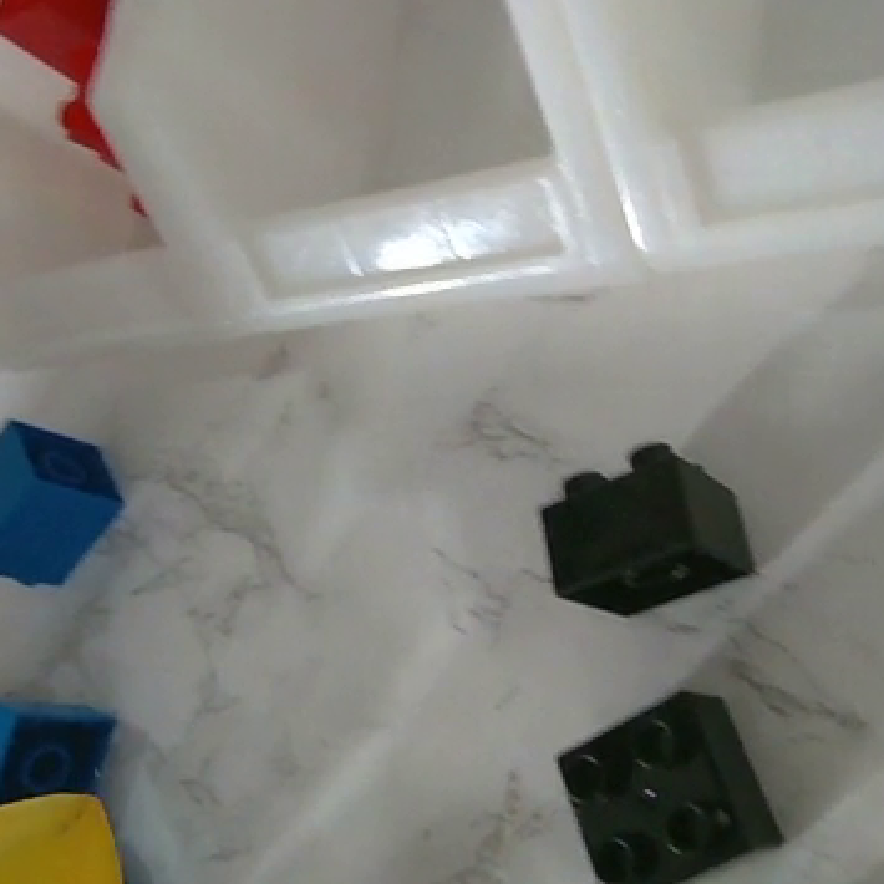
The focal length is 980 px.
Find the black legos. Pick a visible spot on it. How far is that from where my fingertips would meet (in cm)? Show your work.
Where the fingertips would meet: pixel (598, 854), depth ~ 9.3 cm
Black legos: pixel (646, 529), depth ~ 18.4 cm
Forward = object depth - fingertip depth = 18.4 - 9.3 = 9.1 cm
Right of the fingertips ~ 1.0 cm
Down from the fingertips ~ -2.6 cm
Straight-line distance = sqrt(forward**2 + right**2 + down**2) = sqrt(9.1**2 + 1.0**2 + (-2.6)**2) = 9.5 cm
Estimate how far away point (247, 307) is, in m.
0.257
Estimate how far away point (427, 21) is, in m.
0.301
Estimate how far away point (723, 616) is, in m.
0.206
